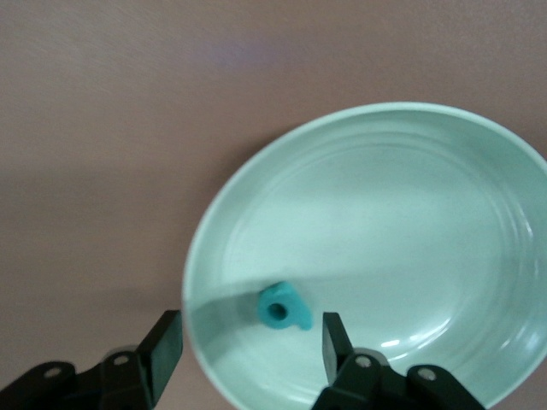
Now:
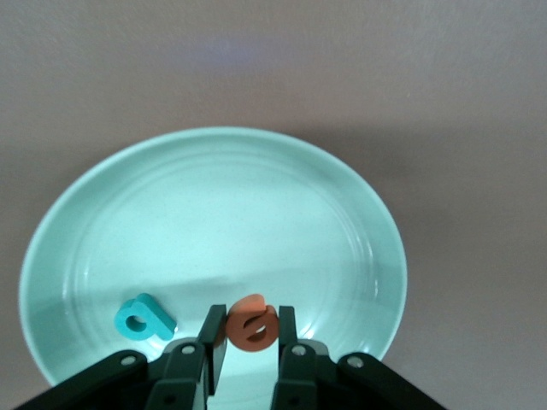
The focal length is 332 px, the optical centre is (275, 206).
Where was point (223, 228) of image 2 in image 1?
[369, 213]
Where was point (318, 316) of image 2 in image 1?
[461, 309]
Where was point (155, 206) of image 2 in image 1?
[304, 191]
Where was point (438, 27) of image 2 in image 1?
out of view
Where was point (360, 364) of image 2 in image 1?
on the gripper
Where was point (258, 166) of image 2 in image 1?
[410, 147]
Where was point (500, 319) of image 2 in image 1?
out of view
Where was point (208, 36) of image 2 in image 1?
[366, 16]
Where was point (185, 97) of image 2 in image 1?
[338, 80]
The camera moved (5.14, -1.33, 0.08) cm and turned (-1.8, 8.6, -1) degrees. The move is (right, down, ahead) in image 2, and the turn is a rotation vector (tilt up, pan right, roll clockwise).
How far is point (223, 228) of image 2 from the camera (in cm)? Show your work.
Match in image 1: (369, 213)
Lens distortion: small
With the camera's turn undone = (369, 213) rotated by (1.8, -8.6, 1) degrees = (317, 204)
Disparity in x = 317 - 223 = 94 px
Pixels from centre = 317 - 275 = 42 px
Depth = (focal length · move right - pixels from centre · move ahead) / disparity = (332 · 5.14 - 42 · 0.08) / 94 = (1706.48 - 3.36) / 94 = 1703.12 / 94 = 18.1 cm
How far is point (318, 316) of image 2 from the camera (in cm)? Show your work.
Match in image 1: (461, 309)
Lens distortion: small
With the camera's turn undone = (461, 309) rotated by (1.8, -8.6, 1) degrees = (397, 294)
Disparity in x = 397 - 318 = 79 px
Pixels from centre = 397 - 275 = 122 px
Depth = (focal length · move right - pixels from centre · move ahead) / disparity = (332 · 5.14 - 122 · 0.08) / 79 = (1706.48 - 9.76) / 79 = 1696.72 / 79 = 21.5 cm
